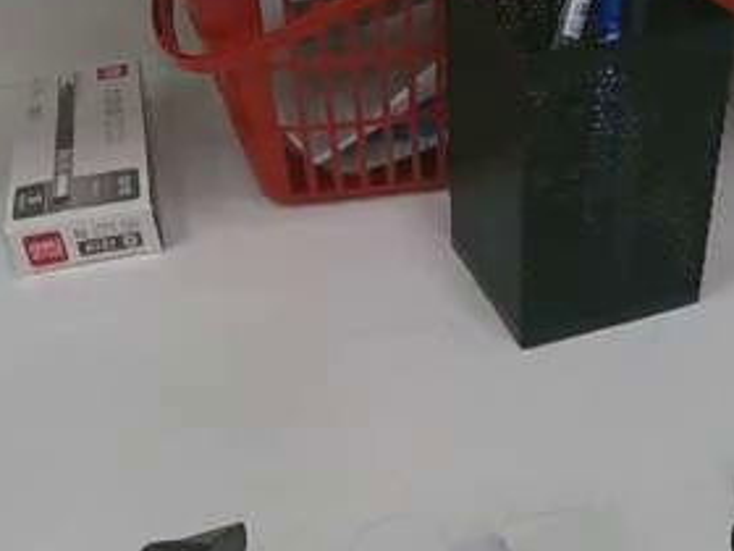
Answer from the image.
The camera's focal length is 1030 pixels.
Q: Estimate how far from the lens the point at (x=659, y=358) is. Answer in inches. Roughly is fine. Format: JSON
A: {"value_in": 14}
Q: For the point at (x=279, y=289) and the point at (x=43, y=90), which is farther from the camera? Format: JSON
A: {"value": "point at (x=43, y=90)"}
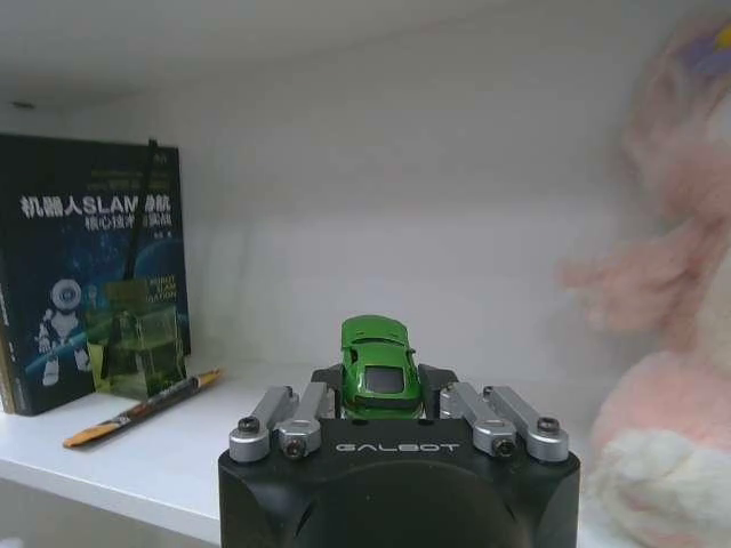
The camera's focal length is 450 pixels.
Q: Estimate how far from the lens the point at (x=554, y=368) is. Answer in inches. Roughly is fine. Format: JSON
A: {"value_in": 15}
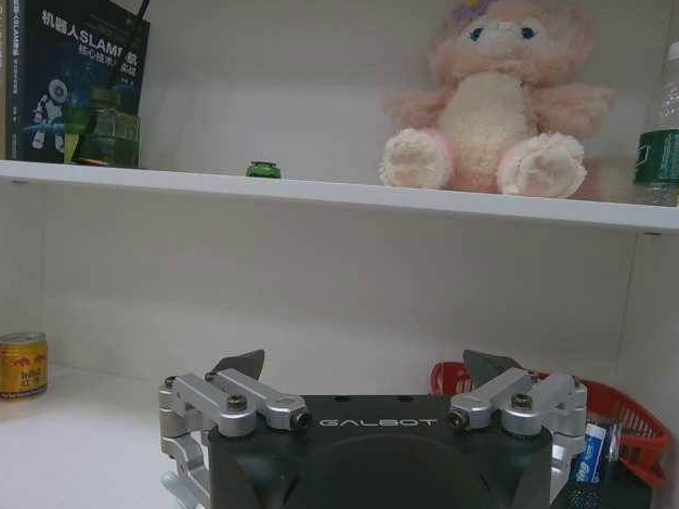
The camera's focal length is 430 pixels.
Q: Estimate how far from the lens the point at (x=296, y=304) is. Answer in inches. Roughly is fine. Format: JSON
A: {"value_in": 27}
